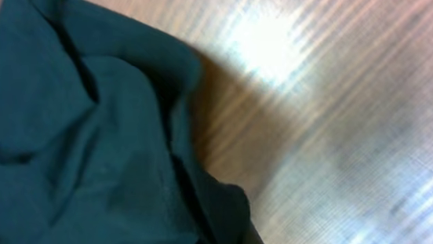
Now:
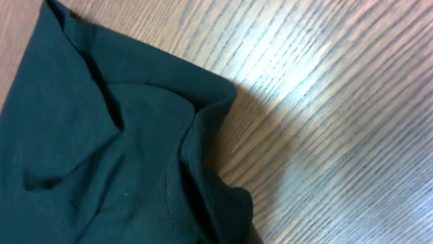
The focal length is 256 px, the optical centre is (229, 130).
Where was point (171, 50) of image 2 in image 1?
[145, 17]
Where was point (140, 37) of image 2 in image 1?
[112, 4]
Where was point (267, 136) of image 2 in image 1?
[242, 104]
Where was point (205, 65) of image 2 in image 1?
[180, 32]
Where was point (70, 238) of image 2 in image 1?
[50, 212]
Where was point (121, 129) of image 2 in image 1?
[96, 102]
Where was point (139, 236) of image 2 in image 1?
[119, 207]
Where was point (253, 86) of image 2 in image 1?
[228, 53]
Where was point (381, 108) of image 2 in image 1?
[351, 73]
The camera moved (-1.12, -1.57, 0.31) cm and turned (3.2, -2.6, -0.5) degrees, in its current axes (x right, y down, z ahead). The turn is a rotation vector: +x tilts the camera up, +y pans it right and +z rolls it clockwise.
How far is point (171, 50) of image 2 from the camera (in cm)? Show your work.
In image 1: (145, 17)
Lens distortion: small
Without the rotation = (145, 17) rotated by (-3.2, 2.6, 0.5) degrees = (160, 34)
Shift in y = 34 − 50 = -16 px
Pixels from centre = 34 − 130 = -96 px
Depth = (focal length × move down − pixels from centre × move ahead) / shift = (256 × (-1.57) − (-96) × 0.31) / (-16) = (-401.92 − (-29.76)) / (-16) = -372.16 / (-16) = 23.3 cm
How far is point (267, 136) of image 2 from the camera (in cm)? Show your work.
In image 1: (242, 104)
Lens distortion: small
Without the rotation = (242, 104) rotated by (-3.2, 2.6, 0.5) degrees = (254, 118)
Shift in y = 118 − 136 = -18 px
Pixels from centre = 118 − 130 = -12 px
Depth = (focal length × move down − pixels from centre × move ahead) / shift = (256 × (-1.57) − (-12) × 0.31) / (-18) = (-401.92 − (-3.72)) / (-18) = -398.2 / (-18) = 22.1 cm
